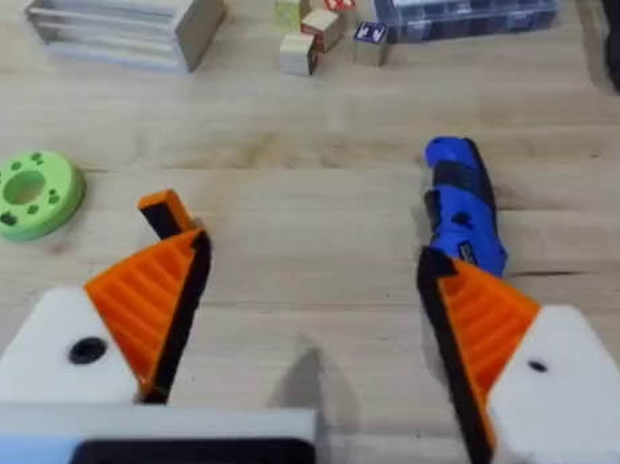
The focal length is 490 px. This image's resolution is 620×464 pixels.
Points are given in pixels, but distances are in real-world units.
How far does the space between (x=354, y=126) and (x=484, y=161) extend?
12.3 cm

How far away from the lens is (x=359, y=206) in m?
0.424

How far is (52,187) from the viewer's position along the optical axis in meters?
0.430

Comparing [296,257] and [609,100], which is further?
[609,100]

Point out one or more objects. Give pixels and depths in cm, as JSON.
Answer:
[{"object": "blue screwdriver", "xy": [461, 218], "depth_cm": 37.3}]

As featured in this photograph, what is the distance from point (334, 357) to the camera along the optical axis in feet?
1.188

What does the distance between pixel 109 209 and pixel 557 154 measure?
15.94 inches

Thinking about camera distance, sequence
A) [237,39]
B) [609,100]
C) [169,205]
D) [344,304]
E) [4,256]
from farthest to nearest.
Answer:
[237,39]
[609,100]
[4,256]
[344,304]
[169,205]

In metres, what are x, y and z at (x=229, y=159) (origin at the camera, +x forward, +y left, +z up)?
(0.458, 0.075, 0.068)

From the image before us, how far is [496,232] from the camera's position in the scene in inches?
14.54

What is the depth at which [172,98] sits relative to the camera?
0.503 m

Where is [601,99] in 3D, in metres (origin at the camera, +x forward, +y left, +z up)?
(0.465, -0.278, 0.127)

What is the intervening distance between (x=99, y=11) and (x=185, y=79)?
4.67 inches

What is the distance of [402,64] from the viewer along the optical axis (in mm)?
504

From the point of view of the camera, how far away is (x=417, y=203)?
1.384ft

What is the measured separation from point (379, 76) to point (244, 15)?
0.604ft

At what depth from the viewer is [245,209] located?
0.430 m

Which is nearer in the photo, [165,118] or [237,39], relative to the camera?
[165,118]
